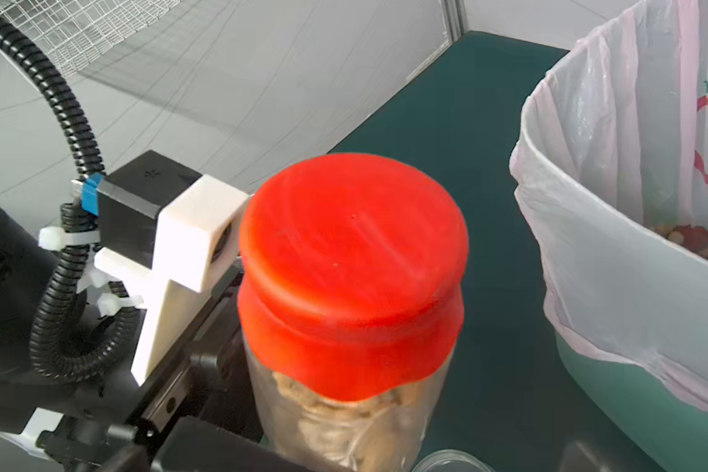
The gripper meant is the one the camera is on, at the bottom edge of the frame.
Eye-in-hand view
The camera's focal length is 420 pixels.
> What is the projected distance from the fingertips to the red lid at (354, 235) along the approach direction?
The along-axis distance from the fingertips to the red lid at (354, 235) works out to 29mm.
> What translation, sideways and vertical only, points the jaws at the red lid at (354, 235)?
Before approaching the red lid at (354, 235), the arm must first move 0mm to the right and 41mm up.
